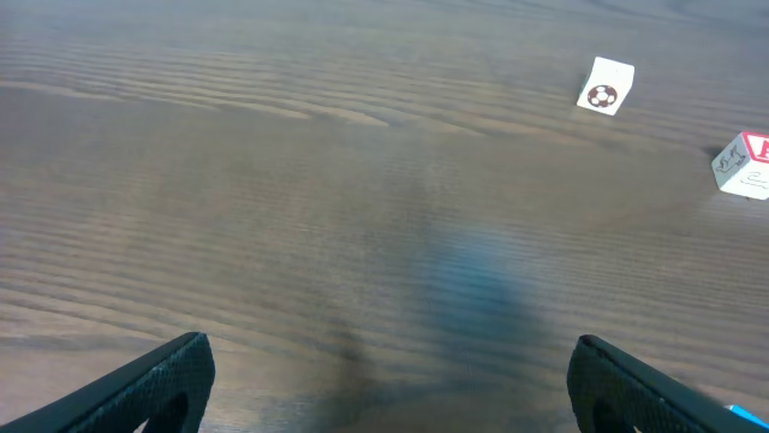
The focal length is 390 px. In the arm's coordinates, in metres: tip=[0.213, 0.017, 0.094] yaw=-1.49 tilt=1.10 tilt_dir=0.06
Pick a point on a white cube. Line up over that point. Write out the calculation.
White cube: pixel (740, 162)
Going straight down, the gripper lands at: (377, 428)
Offset right in the picture ≈ 0.237 m
Offset up in the picture ≈ 0.153 m
Picture right, in the arm's axes = (cos(yaw), sin(yaw)) = (cos(-1.49), sin(-1.49)) = (0.081, -0.997)
Picture up, in the arm's axes = (-sin(yaw), cos(yaw)) = (0.997, 0.081)
Move = offset right × picture right + offset up × picture up = 0.237 × (0.081, -0.997) + 0.153 × (0.997, 0.081) = (0.172, -0.224) m
Goal = tip + move = (0.213, 0.017) + (0.172, -0.224) = (0.385, -0.207) m
Distance to move = √(0.172² + (-0.224)²) = 0.282 m
Lined up before the move (within 0.02 m)? 0.282 ≥ 0.02, so no
